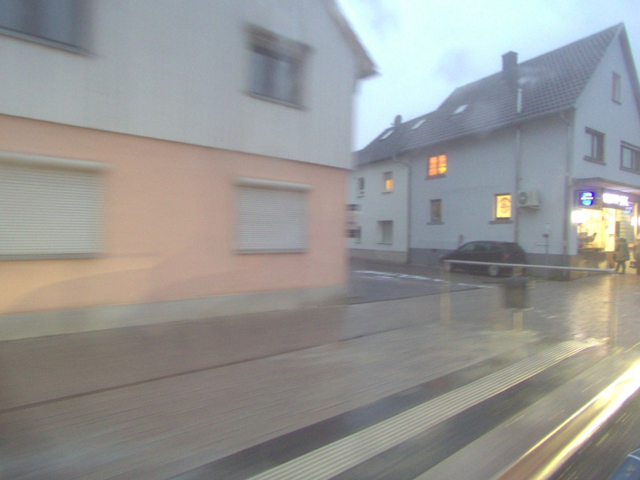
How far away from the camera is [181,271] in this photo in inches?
269

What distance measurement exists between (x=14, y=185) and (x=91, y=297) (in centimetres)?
171

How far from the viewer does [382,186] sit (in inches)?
1090

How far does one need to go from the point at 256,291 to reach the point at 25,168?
4.01 metres

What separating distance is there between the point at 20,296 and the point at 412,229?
22139 mm

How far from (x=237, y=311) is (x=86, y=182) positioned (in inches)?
124

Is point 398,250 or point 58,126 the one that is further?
point 398,250

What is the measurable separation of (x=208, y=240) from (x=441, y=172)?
18.7m

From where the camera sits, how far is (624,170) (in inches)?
796

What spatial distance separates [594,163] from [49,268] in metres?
19.8

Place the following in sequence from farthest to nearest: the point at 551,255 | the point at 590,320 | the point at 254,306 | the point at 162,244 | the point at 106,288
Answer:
1. the point at 551,255
2. the point at 590,320
3. the point at 254,306
4. the point at 162,244
5. the point at 106,288

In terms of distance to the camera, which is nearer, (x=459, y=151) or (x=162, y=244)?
(x=162, y=244)

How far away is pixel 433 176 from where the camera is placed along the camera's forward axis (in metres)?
24.0

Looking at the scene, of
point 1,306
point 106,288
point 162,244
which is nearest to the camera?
point 1,306

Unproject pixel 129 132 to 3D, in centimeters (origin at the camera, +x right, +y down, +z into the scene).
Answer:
(-280, -152, 617)

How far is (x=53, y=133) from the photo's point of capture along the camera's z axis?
5567 millimetres

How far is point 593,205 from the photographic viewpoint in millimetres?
18596

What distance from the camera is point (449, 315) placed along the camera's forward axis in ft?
27.7

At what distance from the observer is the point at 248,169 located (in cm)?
765

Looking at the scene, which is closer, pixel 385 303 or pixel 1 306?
pixel 1 306

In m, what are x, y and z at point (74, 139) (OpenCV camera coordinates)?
(-3.38, -1.33, 5.73)

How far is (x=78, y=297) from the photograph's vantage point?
228 inches

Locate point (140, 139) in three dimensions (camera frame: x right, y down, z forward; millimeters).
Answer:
(-2715, -1460, 6335)
